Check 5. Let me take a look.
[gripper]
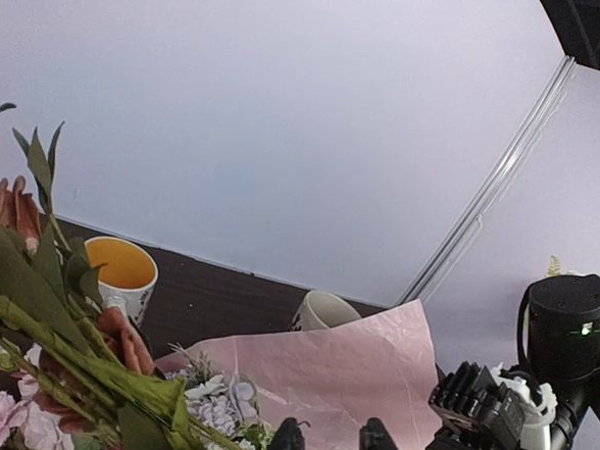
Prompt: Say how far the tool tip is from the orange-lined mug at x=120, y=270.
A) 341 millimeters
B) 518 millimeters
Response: A) 341 millimeters

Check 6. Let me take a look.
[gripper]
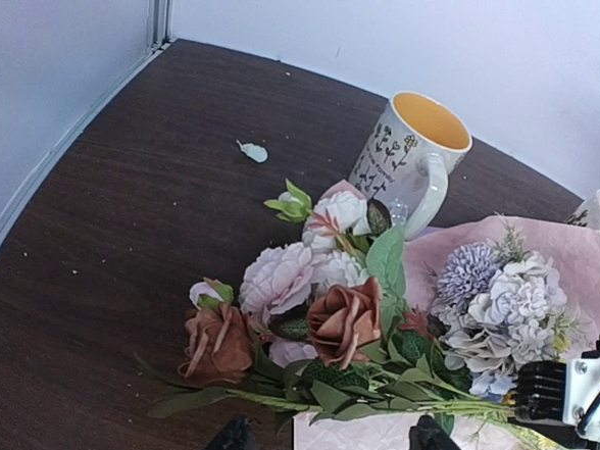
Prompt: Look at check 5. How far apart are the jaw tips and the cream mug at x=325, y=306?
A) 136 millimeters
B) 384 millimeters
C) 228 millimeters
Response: B) 384 millimeters

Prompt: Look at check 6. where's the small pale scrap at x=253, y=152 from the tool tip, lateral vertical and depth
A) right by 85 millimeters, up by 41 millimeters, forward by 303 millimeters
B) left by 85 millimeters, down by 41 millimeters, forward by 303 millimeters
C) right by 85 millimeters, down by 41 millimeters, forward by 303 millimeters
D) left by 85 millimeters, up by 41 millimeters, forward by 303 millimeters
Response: D) left by 85 millimeters, up by 41 millimeters, forward by 303 millimeters

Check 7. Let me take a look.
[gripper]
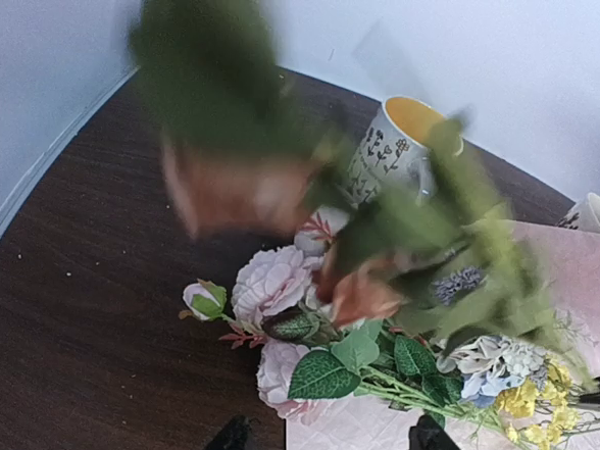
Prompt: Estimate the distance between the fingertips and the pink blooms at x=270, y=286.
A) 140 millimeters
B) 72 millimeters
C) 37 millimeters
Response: A) 140 millimeters

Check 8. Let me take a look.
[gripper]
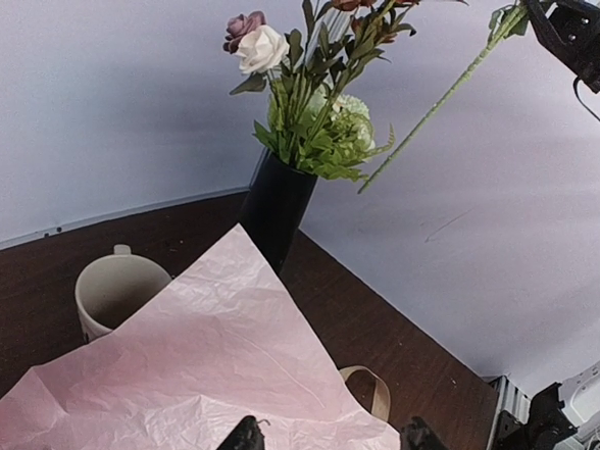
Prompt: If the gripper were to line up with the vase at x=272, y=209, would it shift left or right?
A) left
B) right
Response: A) left

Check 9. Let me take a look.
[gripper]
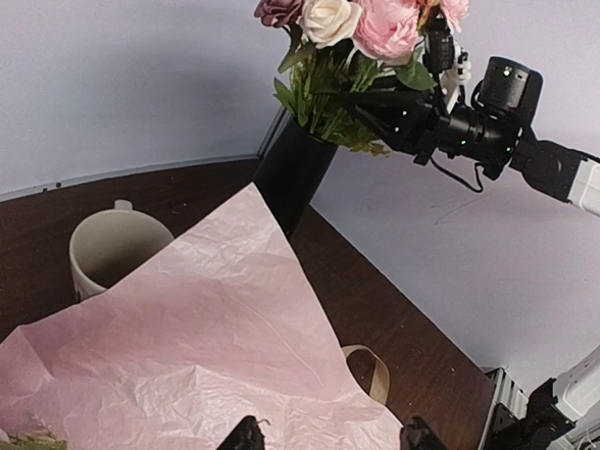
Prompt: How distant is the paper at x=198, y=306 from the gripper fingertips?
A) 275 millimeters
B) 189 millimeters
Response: B) 189 millimeters

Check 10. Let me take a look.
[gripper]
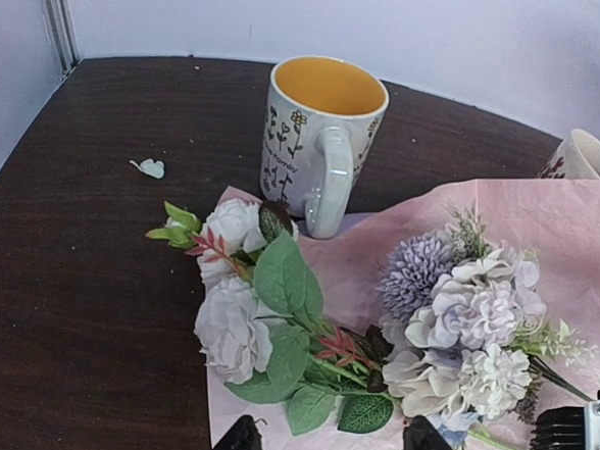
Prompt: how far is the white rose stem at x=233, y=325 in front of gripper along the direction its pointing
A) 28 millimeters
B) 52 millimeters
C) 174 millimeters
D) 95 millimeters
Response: D) 95 millimeters

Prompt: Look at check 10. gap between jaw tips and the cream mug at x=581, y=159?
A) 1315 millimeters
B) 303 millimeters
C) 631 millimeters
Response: B) 303 millimeters

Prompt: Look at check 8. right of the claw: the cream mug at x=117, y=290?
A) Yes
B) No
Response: B) No

